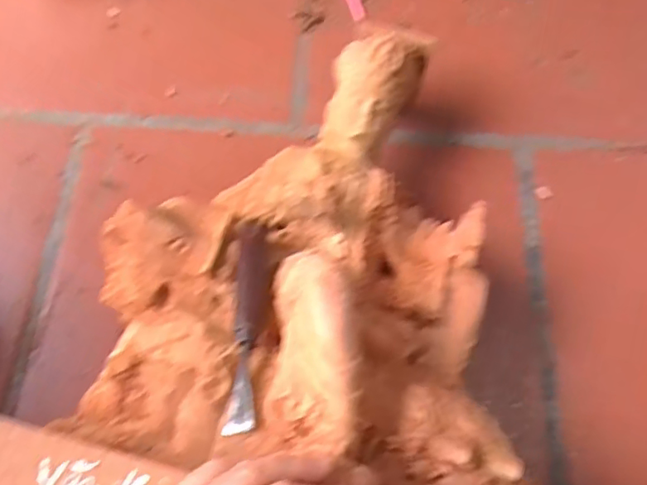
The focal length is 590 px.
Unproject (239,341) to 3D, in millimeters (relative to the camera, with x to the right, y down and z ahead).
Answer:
(-59, 70, 411)

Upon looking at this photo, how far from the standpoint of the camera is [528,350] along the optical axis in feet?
1.950

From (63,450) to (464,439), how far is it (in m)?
0.260

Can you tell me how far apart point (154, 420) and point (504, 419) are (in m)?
0.342

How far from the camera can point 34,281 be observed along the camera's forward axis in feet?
1.960

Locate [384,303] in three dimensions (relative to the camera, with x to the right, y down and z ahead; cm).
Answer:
(5.0, 5.0, 48.6)

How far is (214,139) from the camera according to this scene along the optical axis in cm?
67.4

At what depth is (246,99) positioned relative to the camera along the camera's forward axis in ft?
2.300

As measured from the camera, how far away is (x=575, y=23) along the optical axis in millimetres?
753

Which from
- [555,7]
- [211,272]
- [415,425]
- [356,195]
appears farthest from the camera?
[555,7]

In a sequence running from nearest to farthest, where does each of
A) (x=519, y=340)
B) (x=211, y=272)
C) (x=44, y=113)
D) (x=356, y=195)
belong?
(x=211, y=272) < (x=356, y=195) < (x=519, y=340) < (x=44, y=113)

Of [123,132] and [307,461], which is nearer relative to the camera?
[307,461]

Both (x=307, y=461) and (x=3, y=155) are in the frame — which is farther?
(x=3, y=155)

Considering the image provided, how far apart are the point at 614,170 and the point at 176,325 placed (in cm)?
51.1

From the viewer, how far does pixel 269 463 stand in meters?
0.297

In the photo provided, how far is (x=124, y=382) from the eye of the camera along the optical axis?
0.401 metres

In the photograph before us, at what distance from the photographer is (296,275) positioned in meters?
0.432

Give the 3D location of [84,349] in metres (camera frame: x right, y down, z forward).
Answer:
(-0.241, 0.108, 0.580)

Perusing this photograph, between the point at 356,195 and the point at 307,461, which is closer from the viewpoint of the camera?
the point at 307,461

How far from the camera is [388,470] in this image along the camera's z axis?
1.242 ft

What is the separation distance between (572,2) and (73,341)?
0.724 meters

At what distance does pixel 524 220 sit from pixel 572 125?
0.150m

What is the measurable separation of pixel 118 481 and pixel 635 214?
57.5 centimetres
